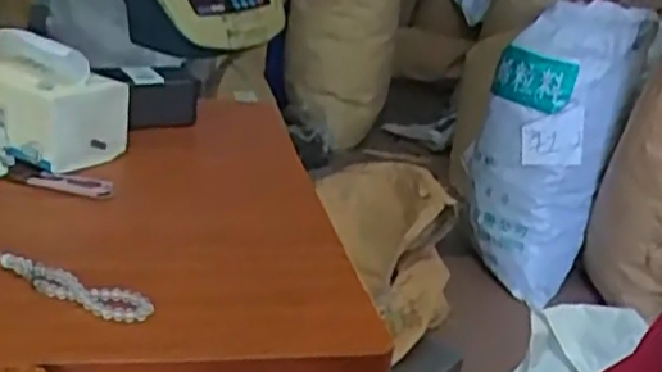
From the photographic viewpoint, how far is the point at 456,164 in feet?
7.25

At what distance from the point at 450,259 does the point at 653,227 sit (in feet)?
1.30

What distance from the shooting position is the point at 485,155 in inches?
66.84

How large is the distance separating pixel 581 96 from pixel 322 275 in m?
1.14

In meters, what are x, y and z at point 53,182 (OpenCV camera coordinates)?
(-0.225, -0.003, 0.662)

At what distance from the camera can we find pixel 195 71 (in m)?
1.19

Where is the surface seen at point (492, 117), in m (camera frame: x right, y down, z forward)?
(0.317, -0.135, 1.631)

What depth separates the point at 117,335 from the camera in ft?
1.58

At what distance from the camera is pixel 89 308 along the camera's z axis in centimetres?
50.1

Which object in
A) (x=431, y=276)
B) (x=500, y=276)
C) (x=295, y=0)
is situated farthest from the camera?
(x=295, y=0)

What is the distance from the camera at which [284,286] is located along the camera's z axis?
0.55 m

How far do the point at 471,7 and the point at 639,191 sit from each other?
4.161 ft

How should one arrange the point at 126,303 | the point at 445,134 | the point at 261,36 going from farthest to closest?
the point at 445,134, the point at 261,36, the point at 126,303

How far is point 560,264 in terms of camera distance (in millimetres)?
1711

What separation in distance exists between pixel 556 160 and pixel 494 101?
0.17 m

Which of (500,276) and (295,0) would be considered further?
(295,0)

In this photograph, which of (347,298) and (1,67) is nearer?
(347,298)

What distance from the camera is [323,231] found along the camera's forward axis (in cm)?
63.9

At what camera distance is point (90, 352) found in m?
0.46

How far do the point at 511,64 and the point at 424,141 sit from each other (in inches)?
30.75

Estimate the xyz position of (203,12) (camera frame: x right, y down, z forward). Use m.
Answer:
(-0.181, -0.247, 1.161)

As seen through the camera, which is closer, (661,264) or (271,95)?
(661,264)

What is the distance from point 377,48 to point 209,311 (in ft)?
6.00
